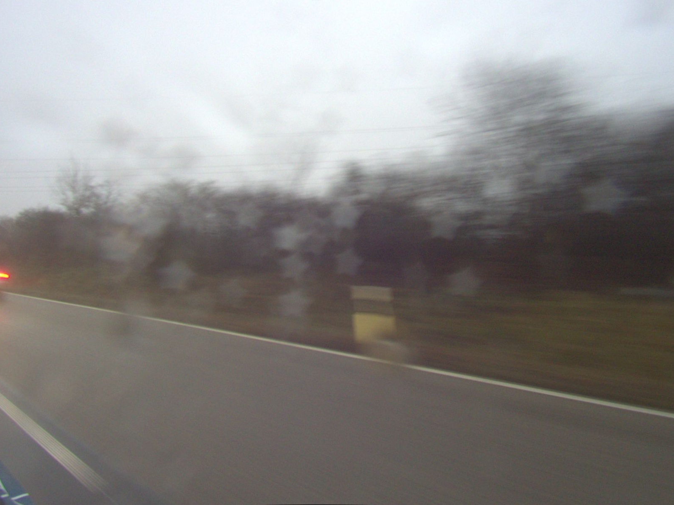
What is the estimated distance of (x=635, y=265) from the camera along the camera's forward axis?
26.8 ft

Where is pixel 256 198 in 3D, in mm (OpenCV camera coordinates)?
(-3067, -2016, 15895)

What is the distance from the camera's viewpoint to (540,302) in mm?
8193

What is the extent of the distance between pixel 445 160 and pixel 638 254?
4860 millimetres

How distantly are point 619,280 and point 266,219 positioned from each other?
1049 centimetres

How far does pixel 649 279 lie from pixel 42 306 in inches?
645

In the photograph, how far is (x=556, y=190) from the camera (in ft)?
29.7

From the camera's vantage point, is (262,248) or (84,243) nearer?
(262,248)

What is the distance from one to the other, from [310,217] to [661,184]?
29.6ft

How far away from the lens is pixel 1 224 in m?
39.1

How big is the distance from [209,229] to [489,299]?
13.2 meters

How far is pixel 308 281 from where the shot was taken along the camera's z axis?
12.3 meters

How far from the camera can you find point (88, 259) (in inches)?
1001

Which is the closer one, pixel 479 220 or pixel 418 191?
pixel 479 220

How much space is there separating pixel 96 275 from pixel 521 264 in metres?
21.5

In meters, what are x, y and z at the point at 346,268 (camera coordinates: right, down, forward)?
(0.28, 0.45, 12.34)

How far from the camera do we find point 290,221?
567 inches

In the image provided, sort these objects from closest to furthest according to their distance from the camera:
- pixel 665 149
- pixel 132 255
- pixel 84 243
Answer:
1. pixel 665 149
2. pixel 132 255
3. pixel 84 243

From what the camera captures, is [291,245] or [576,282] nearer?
[576,282]

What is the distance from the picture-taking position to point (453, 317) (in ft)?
28.7

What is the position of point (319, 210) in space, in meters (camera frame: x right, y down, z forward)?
(-0.60, -1.41, 14.46)

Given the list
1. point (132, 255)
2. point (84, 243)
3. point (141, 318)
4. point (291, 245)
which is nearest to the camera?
point (141, 318)

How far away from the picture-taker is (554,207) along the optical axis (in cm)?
917
